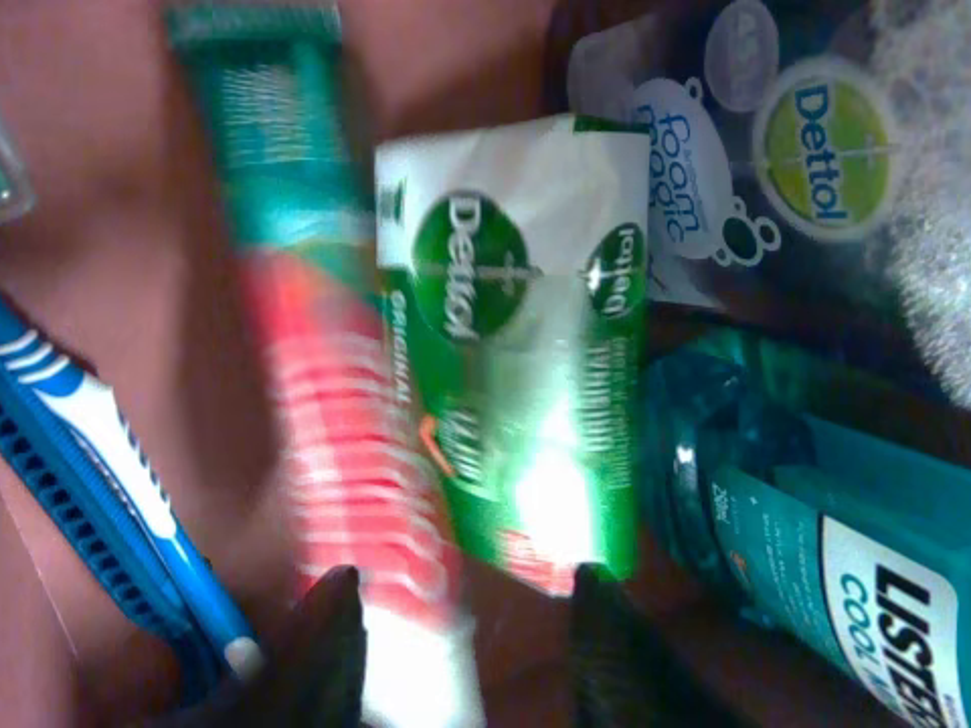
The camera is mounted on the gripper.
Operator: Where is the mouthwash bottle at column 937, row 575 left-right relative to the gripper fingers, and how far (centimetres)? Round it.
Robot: 7 centimetres to the right
